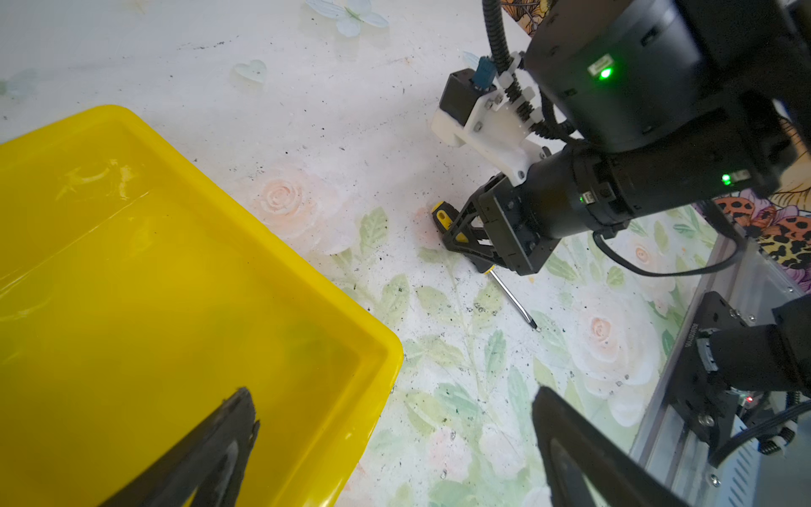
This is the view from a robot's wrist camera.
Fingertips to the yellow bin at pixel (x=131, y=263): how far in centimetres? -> 22.9
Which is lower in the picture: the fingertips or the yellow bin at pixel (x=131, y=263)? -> the fingertips
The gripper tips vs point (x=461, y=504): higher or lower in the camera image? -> higher
